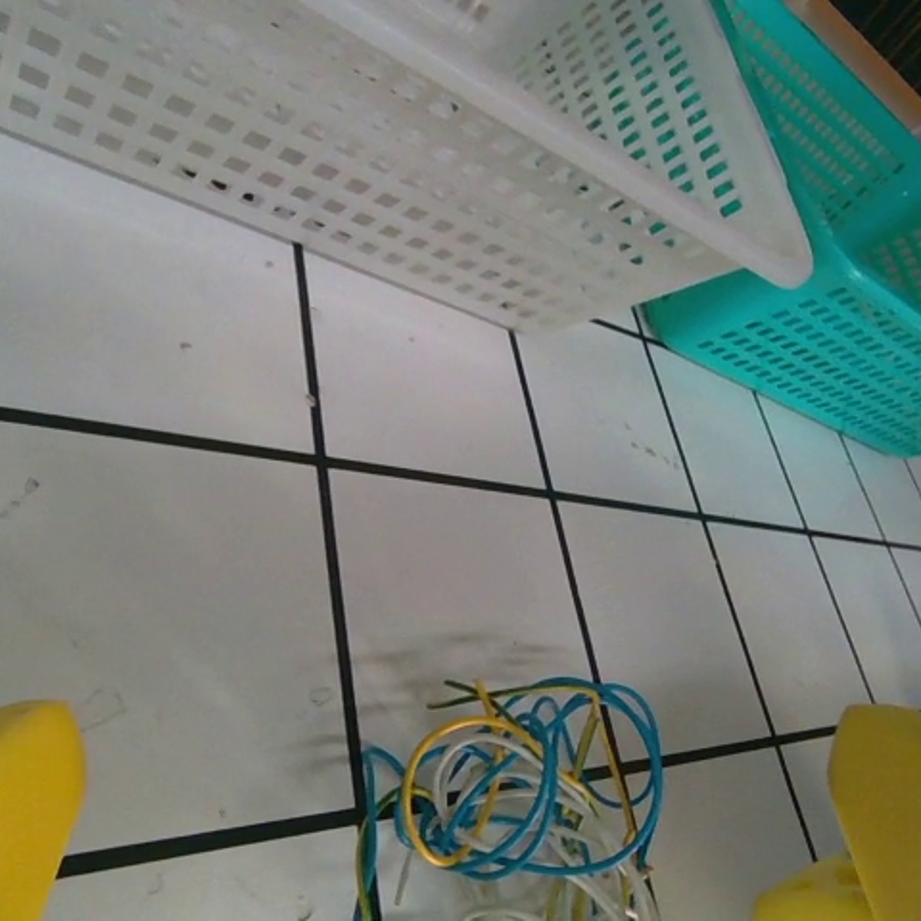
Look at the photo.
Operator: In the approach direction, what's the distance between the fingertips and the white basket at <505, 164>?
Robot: It's 15 cm.
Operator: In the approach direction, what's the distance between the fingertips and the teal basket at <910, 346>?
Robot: It's 30 cm.
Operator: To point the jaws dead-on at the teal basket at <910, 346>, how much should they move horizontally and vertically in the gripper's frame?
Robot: Go 23 cm right and 4 cm down.
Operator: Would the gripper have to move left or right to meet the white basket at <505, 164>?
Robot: The answer is right.
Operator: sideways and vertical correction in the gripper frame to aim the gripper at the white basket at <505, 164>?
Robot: Shift 1 cm right and 5 cm up.
